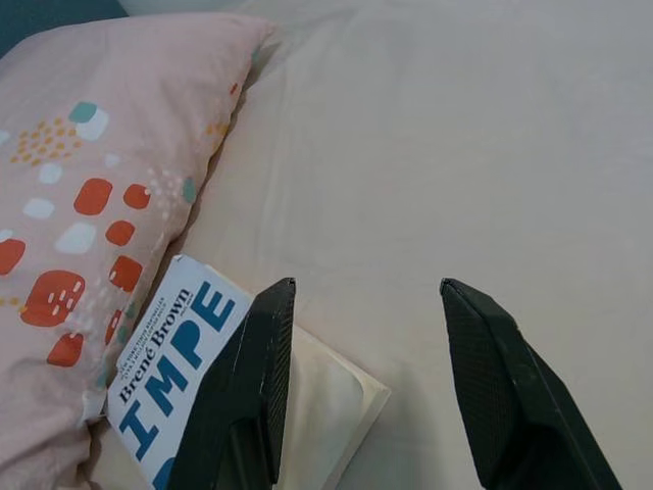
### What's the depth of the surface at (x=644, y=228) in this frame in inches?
9.0 inches.

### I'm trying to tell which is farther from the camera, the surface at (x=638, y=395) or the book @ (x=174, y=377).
The book @ (x=174, y=377).

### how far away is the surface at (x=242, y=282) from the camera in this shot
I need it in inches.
13.0 inches.

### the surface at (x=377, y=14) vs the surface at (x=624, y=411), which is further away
The surface at (x=377, y=14).

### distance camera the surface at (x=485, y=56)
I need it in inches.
14.8 inches.

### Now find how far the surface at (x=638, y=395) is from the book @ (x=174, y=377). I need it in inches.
10.5 inches.

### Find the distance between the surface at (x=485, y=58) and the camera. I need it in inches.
14.8 inches.

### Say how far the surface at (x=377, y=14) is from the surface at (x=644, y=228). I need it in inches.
16.0 inches.

